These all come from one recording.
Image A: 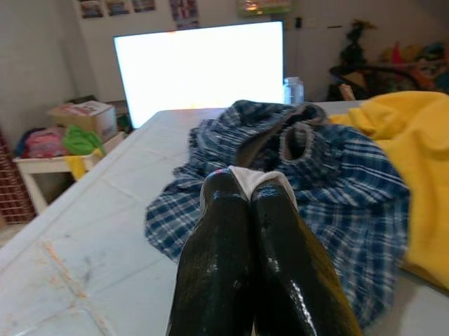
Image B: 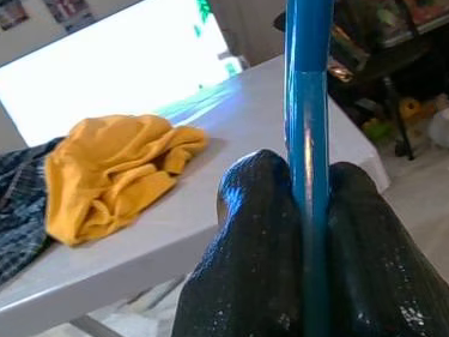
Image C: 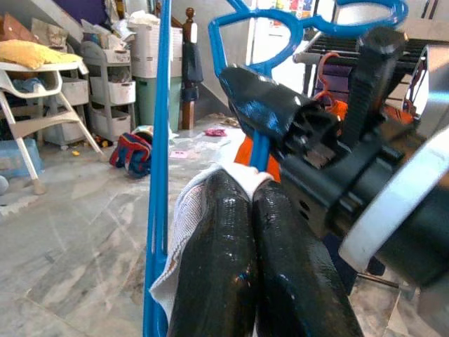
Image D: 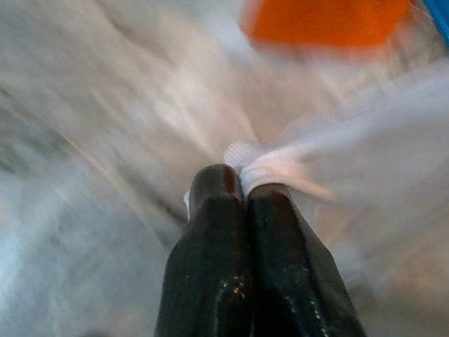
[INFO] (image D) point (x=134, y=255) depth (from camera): 65.8 cm.
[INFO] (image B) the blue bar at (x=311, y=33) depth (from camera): 9.0 cm.
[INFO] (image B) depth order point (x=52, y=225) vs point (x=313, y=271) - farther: Point (x=52, y=225).
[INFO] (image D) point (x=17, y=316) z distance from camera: 57.9 cm.
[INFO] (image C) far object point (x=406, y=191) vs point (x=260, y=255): Point (x=406, y=191).
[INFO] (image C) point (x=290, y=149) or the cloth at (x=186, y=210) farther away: Point (x=290, y=149).
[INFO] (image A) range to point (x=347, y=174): 24.6 cm.
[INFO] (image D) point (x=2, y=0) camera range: 82.9 cm.
